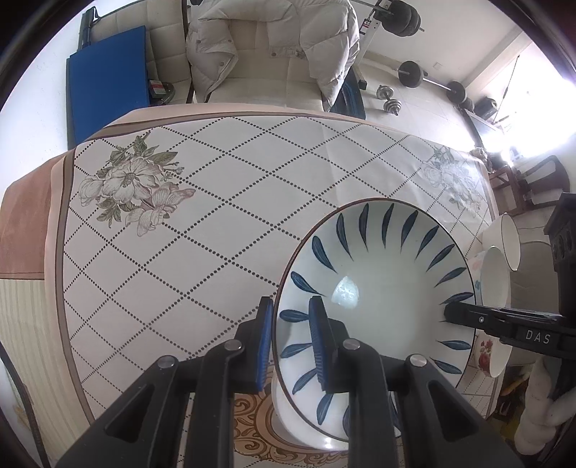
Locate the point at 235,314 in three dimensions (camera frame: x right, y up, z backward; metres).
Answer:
(-0.056, -0.073, -0.221)

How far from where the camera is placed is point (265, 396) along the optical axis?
0.21 meters

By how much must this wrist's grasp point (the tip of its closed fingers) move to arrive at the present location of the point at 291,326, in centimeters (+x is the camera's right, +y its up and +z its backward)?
(0.1, -1.3, 0.6)

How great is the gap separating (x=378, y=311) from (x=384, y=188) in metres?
0.20

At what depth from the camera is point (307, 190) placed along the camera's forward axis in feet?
0.85

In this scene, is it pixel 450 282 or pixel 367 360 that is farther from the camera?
pixel 450 282

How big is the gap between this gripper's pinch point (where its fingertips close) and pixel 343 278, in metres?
0.04

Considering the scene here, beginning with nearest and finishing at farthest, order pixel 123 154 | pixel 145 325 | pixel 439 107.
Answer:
pixel 145 325 < pixel 123 154 < pixel 439 107

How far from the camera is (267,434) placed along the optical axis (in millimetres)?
196

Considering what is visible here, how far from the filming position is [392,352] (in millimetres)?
147

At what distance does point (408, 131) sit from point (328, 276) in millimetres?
1668

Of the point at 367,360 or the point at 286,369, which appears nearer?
the point at 367,360

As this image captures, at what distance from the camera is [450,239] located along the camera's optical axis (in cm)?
14.9

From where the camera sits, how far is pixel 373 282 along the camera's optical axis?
15.6 centimetres

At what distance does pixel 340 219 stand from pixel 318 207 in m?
0.12

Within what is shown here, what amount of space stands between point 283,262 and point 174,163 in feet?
0.60

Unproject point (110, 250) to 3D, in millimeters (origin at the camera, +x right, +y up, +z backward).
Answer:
(-219, -6, -206)

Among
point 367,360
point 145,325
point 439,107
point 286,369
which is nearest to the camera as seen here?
point 367,360

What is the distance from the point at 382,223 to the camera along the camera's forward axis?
0.15 meters

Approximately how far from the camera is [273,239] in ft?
0.80

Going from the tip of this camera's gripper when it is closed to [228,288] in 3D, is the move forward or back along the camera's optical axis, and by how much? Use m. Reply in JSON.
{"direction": "forward", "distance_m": 0.094}

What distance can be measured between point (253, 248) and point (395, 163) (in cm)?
24.6

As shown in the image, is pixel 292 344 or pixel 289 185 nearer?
pixel 292 344

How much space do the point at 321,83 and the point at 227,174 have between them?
64.0 cm

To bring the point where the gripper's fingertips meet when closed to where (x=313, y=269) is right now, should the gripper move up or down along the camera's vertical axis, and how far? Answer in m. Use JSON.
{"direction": "up", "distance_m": 0.019}

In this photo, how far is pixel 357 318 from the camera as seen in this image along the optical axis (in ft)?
0.49

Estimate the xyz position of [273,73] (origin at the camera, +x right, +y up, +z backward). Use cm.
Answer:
(-5.6, 62.2, -62.5)
